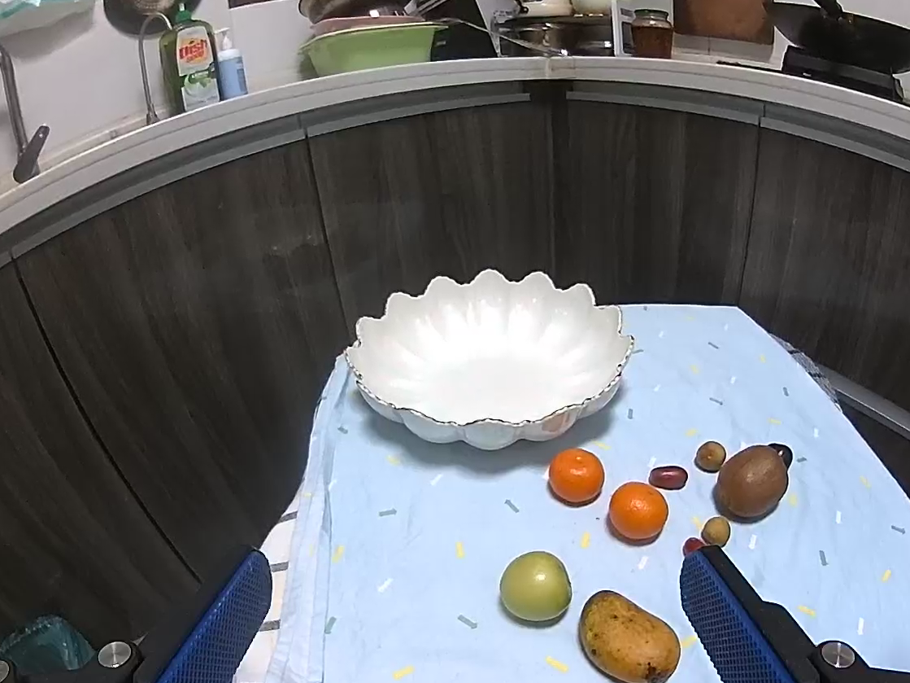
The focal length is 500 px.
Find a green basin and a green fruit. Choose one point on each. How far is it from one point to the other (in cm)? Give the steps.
Green basin: at (372, 50), depth ≈ 77.6 cm
Green fruit: at (535, 584), depth ≈ 30.3 cm
Offset in the image plane ≈ 84.2 cm
Depth offset = 77.6 − 30.3 = 47.3 cm
Straight-line distance = √(offset in the image plane² + depth offset²) = √(84.2² + 47.3²) = 96.6 cm
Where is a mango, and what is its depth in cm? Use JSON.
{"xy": [629, 637], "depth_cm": 27.1}
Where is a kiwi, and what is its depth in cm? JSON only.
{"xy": [752, 483], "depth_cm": 34.7}
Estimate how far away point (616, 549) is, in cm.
36.2
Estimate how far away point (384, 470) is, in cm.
44.4
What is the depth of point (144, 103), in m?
0.69
